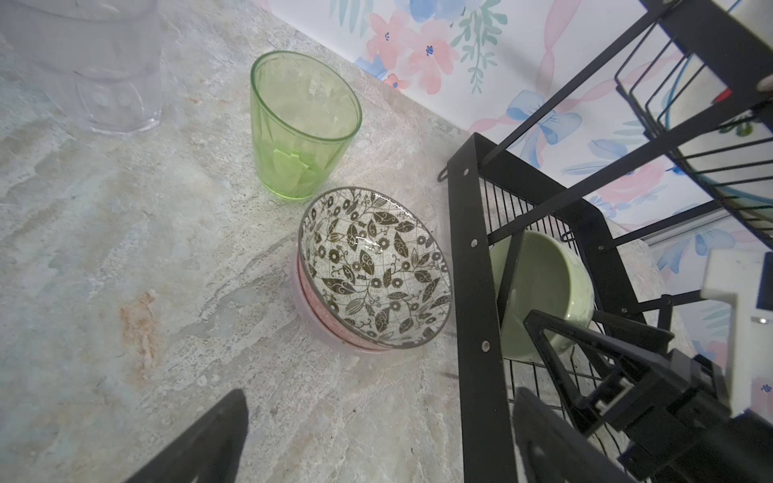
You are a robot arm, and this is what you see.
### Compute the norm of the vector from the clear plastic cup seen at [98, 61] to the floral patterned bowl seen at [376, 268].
~0.221 m

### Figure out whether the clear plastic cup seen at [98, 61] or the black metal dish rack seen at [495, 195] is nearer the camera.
the clear plastic cup

